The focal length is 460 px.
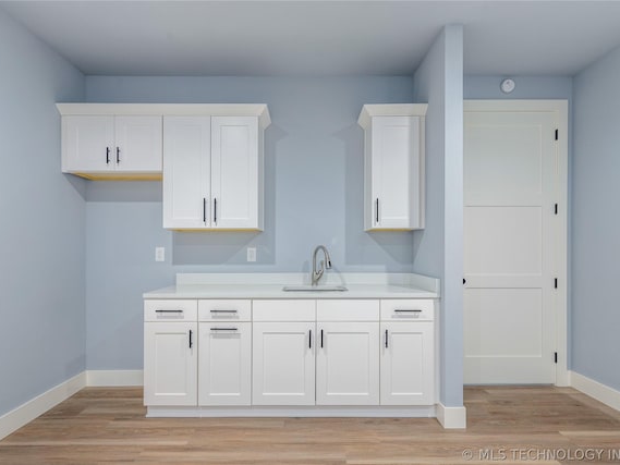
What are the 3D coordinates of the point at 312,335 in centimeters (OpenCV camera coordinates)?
(2, 69, 305)

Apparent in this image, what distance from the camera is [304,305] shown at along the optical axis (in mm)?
3065

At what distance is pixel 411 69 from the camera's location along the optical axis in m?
3.68

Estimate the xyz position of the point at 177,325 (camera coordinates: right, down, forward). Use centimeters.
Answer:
(-88, 61, 307)

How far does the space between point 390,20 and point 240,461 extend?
2747mm

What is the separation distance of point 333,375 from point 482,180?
79.8 inches

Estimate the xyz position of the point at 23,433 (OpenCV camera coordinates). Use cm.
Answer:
(-175, 123, 286)

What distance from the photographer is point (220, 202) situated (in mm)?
3382

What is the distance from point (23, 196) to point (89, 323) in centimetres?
127

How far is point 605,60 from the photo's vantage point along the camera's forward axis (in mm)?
3371

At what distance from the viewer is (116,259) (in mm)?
3831

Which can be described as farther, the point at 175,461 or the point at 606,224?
the point at 606,224

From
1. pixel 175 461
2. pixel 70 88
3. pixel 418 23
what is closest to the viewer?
pixel 175 461

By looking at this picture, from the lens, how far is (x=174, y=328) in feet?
10.1

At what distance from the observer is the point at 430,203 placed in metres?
3.19

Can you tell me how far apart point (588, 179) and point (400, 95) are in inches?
64.3

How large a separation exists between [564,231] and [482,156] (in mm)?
928

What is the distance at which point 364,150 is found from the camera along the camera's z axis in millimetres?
3795

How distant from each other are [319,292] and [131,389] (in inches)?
71.3

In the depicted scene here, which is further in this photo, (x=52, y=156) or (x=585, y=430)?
(x=52, y=156)

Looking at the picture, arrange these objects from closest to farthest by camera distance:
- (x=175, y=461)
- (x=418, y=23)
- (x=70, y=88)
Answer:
(x=175, y=461) < (x=418, y=23) < (x=70, y=88)

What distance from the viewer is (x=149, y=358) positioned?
307 centimetres
